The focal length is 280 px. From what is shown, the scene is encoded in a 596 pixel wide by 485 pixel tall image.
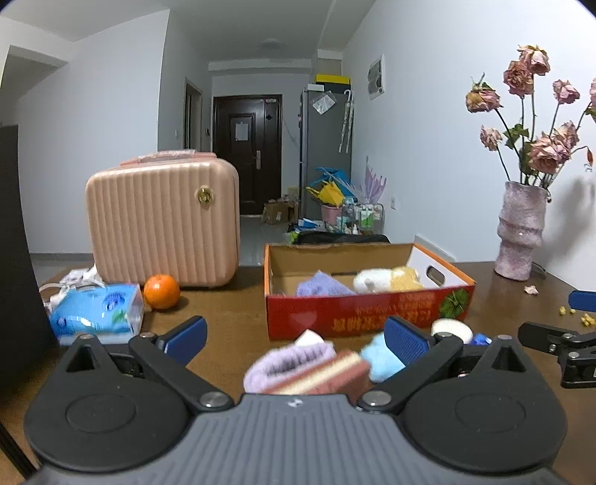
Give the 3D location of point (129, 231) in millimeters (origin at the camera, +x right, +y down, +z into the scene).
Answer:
(-310, -33, 450)

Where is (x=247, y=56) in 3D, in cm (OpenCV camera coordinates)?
(-79.4, -308.8, 363.2)

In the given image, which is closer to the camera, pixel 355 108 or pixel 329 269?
pixel 329 269

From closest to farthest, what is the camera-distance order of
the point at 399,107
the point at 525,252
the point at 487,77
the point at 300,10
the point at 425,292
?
the point at 425,292 → the point at 525,252 → the point at 487,77 → the point at 399,107 → the point at 300,10

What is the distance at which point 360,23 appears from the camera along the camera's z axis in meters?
2.207

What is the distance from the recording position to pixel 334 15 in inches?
83.84

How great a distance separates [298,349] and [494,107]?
51.0 cm

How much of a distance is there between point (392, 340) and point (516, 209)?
2.079 feet

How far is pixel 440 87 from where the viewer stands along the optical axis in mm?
1141

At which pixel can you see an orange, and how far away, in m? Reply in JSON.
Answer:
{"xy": [161, 291], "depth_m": 0.416}

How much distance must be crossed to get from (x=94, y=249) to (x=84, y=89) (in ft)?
9.900

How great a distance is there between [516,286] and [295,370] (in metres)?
0.598

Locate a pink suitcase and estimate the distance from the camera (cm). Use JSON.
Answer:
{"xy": [163, 220], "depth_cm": 45.3}

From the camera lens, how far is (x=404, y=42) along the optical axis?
1.397 meters

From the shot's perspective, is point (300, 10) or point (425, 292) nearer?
point (425, 292)

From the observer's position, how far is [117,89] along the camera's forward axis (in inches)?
81.49

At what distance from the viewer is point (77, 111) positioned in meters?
2.052

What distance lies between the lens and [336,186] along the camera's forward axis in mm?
2701

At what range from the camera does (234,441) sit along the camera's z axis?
0.045 m
